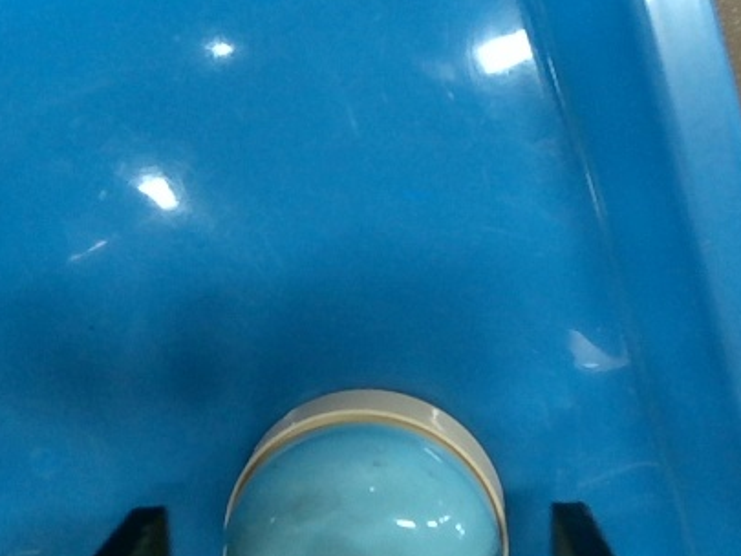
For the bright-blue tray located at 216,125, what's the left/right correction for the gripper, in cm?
Should be 3.2 cm to the left.

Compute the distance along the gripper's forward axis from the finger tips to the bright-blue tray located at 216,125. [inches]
The bright-blue tray located at 216,125 is 0.2 in ahead.

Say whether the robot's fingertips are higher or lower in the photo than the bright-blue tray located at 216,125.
In the photo, the robot's fingertips appear lower than the bright-blue tray located at 216,125.

